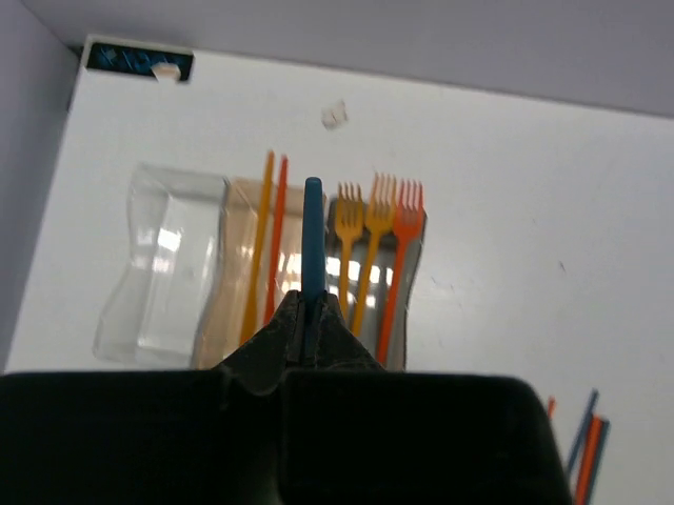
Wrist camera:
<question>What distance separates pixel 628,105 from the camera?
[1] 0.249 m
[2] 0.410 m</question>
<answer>2</answer>
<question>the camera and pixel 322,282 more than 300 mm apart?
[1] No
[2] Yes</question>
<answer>1</answer>
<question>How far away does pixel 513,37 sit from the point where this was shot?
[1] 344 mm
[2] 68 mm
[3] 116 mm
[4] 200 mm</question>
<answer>1</answer>
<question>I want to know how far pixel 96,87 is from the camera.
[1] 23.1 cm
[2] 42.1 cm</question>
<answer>2</answer>
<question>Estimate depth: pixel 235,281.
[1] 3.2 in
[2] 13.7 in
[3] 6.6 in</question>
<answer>2</answer>
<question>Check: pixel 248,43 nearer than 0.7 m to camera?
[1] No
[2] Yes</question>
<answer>2</answer>
